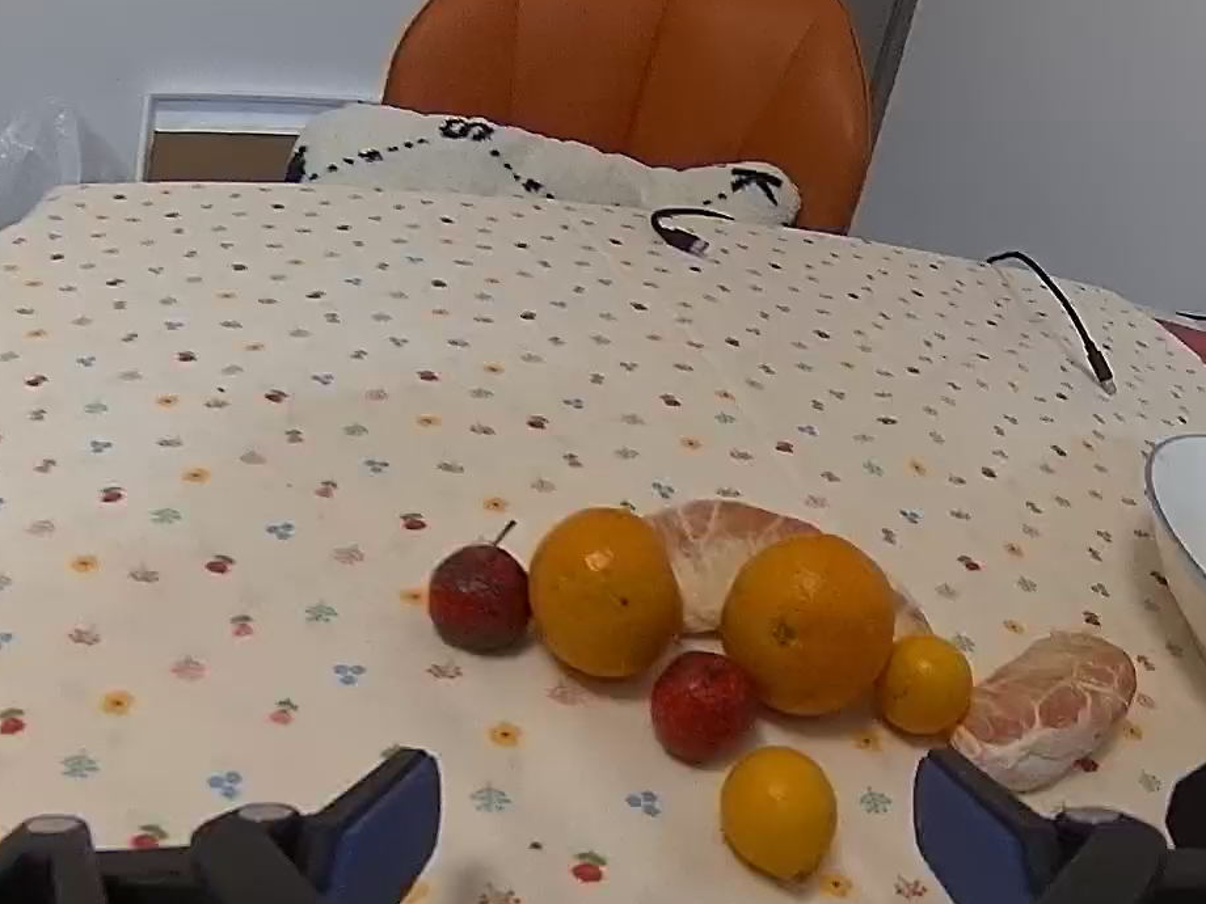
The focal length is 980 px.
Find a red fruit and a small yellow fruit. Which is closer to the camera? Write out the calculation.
Red fruit: at (704, 702), depth ≈ 21.1 cm
Small yellow fruit: at (776, 797), depth ≈ 19.1 cm
Comparison: 19.1 < 21.1
Closer to the camera: small yellow fruit
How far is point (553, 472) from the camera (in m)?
0.30
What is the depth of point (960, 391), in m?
0.42
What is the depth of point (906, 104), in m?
1.73
